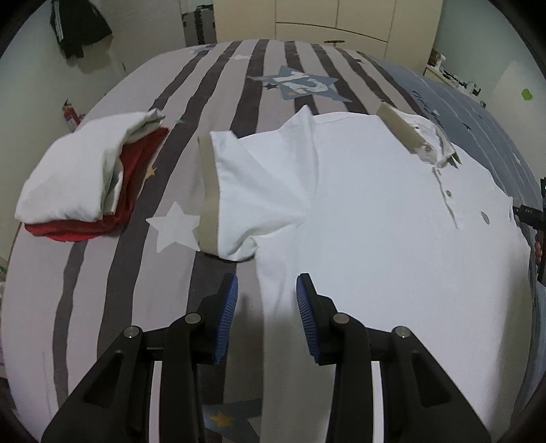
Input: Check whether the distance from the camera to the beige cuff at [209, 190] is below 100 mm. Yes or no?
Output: no
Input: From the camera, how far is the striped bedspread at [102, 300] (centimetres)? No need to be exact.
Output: approx. 16 cm
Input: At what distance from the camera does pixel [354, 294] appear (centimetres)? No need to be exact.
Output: approx. 17 cm
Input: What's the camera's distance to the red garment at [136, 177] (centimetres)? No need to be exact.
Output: approx. 23 cm
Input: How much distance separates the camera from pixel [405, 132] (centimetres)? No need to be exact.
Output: approx. 27 cm
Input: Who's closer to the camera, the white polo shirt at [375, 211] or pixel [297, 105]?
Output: the white polo shirt at [375, 211]
